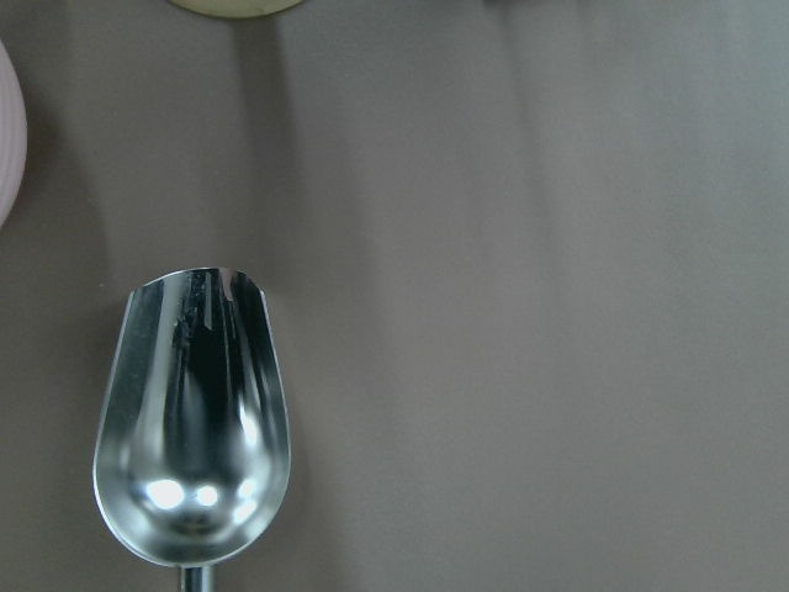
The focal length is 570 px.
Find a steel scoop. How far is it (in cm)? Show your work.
Pixel: (192, 456)
Edges: (100, 430), (287, 430)
Span in the image = 287 − 100 = 187 px
Physical span ≈ 9.3 cm
Depth = focal length × physical span ÷ span in the image = 570 × 9.3 ÷ 187 = 28.3 cm
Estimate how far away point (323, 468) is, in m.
0.32
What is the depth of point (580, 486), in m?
0.33
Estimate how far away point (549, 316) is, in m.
0.32
